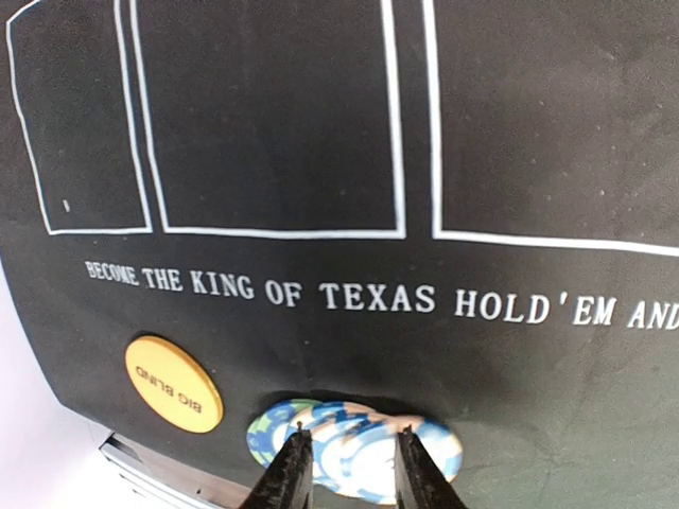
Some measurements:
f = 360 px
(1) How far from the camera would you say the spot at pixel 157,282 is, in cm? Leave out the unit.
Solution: 10.6
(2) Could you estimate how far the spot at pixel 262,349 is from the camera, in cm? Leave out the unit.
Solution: 10.5
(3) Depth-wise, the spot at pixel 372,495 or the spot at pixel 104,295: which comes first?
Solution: spot at pixel 372,495
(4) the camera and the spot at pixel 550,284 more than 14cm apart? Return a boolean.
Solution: false
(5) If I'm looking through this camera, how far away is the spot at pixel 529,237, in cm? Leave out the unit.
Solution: 6.8
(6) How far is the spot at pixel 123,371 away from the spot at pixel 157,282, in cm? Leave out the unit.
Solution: 6.9
